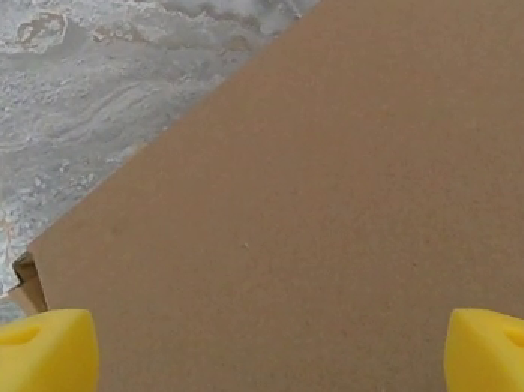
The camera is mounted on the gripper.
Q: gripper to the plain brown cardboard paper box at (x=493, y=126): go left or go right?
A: right
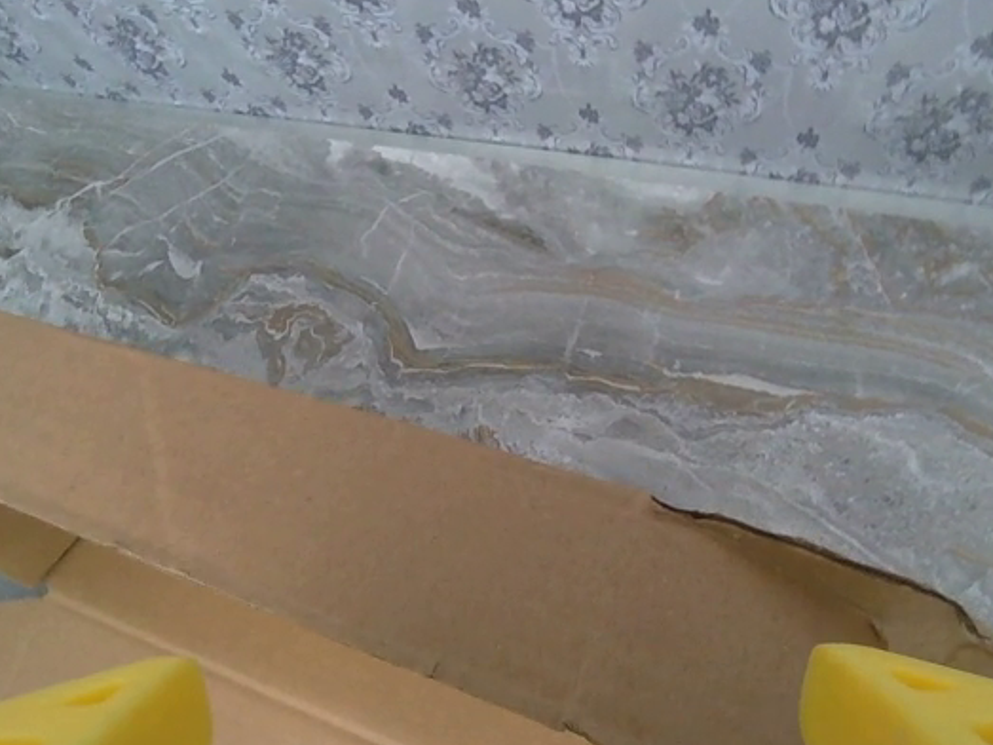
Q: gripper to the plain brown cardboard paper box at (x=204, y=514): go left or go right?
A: left
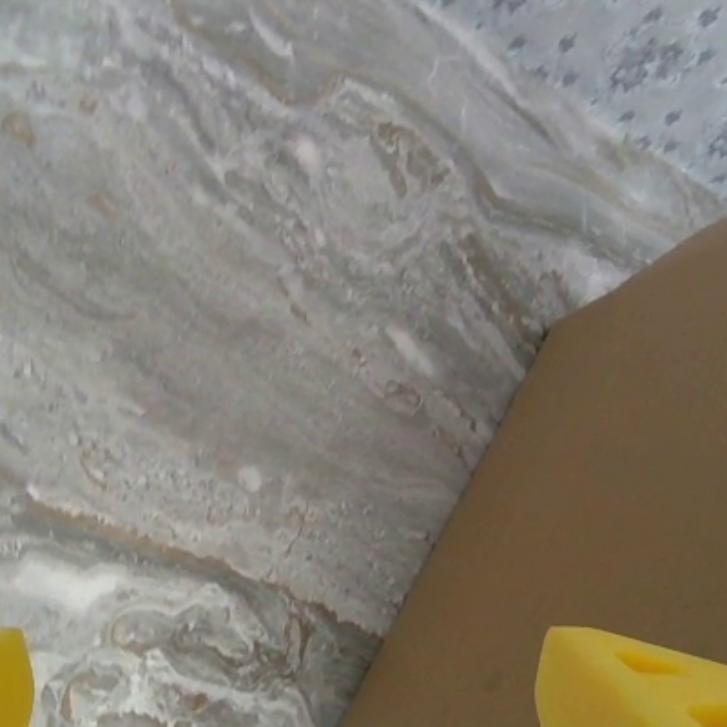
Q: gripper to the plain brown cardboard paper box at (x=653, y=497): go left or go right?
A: right
